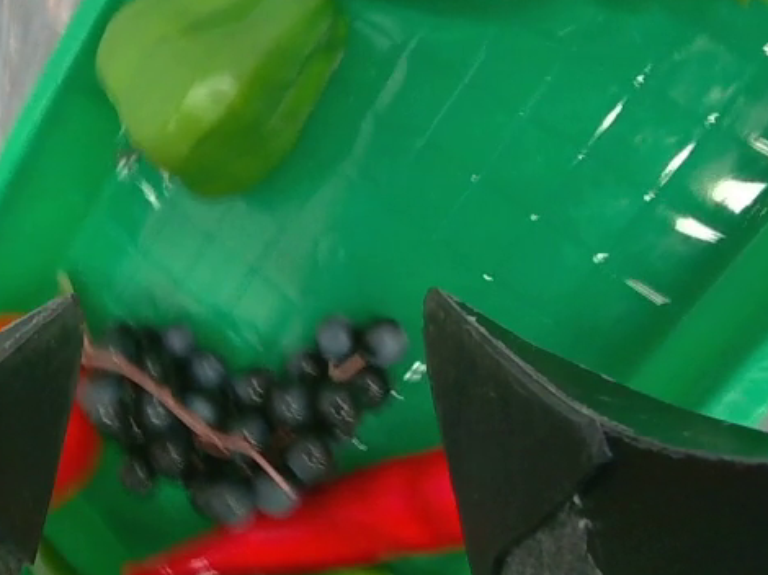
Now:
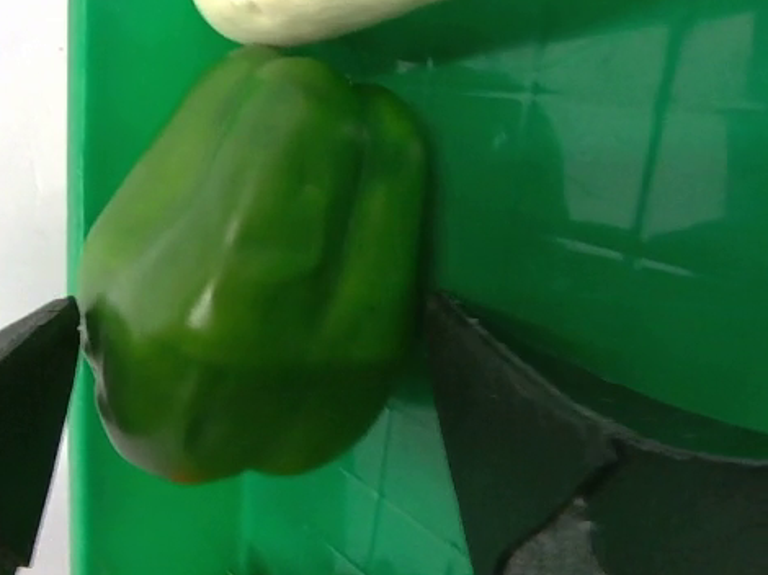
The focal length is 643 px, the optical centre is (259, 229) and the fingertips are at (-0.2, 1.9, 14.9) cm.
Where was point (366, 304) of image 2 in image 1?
[292, 116]
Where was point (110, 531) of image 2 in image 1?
[7, 211]
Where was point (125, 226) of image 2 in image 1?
[176, 9]
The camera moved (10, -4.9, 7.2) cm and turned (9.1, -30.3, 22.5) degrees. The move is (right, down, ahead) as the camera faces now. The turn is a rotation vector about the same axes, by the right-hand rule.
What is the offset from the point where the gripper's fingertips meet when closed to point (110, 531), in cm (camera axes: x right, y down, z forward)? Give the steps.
Same point in image 1: (7, 211)
Lens distortion: small
Corrected for the turn = (7, 211) rotated by (-9.1, 30.3, -22.5) degrees = (383, 340)
Disparity in x = 383 - 110 = 273 px
Pixels from centre = 383 - 259 = 124 px
Depth = (focal length * move right - pixels from centre * move ahead) / disparity = (643 * 10 - 124 * 7.2) / 273 = (6430 - 892.8) / 273 = 5537.2 / 273 = 20.3 cm
Right of the camera = (x - centre x) * depth / focal length = (110 - 259) * 20.3 / 643 = -4.7 cm
Down from the camera = (y - centre y) * depth / focal length = (531 - 229) * 20.3 / 643 = 9.5 cm
Offset = (right, down, depth) - fingertips = (-4.7, 9.5, 20.3) - (-0.2, 1.9, 14.9) = (-4.5, 7.6, 5.4) cm
Is that point where the fingertips would close? no
